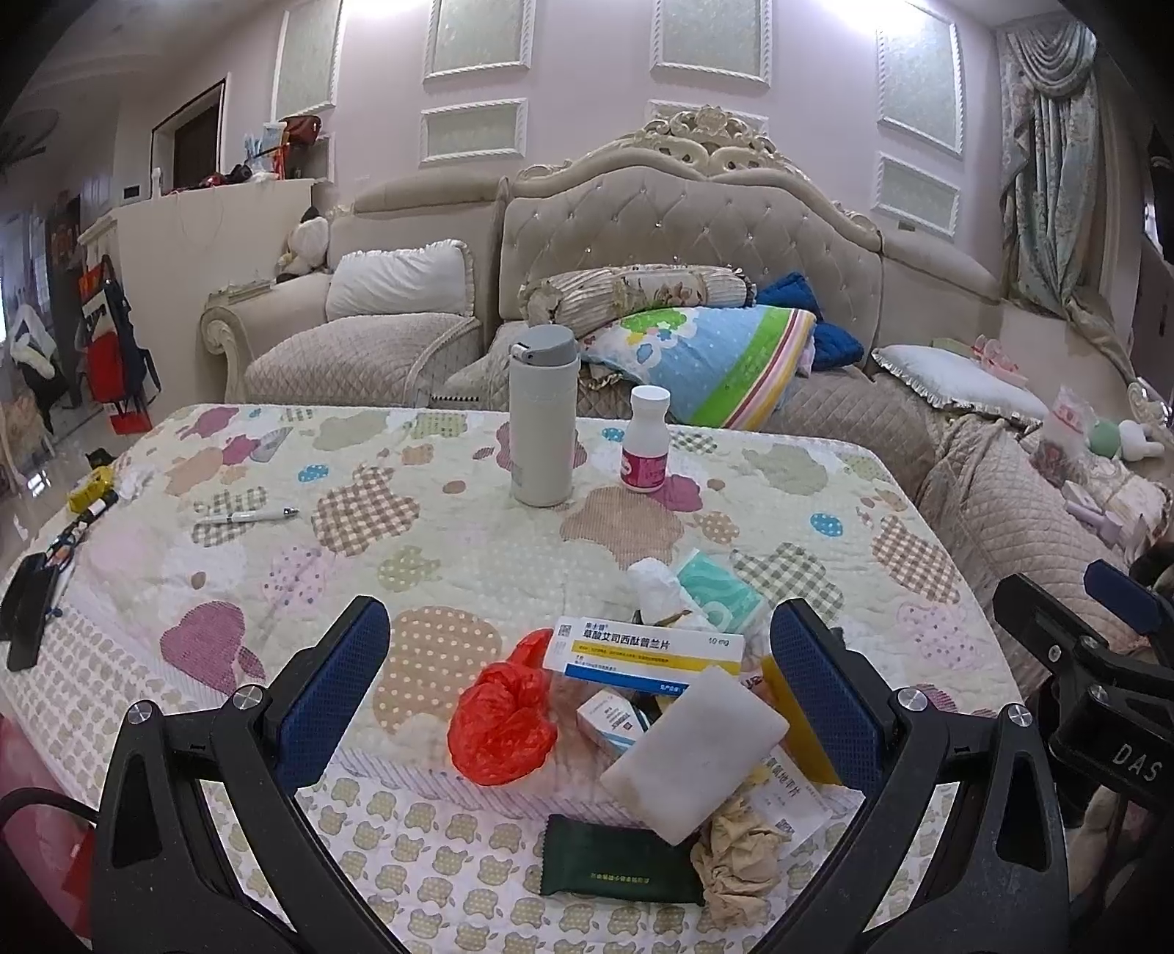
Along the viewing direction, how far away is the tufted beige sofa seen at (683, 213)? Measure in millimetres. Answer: 1325
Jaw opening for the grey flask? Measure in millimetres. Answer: 61
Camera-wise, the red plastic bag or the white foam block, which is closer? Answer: white foam block
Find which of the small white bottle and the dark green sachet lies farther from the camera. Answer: small white bottle
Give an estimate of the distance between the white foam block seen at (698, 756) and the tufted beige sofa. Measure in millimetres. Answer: 1570
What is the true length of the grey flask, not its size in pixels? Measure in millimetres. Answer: 179
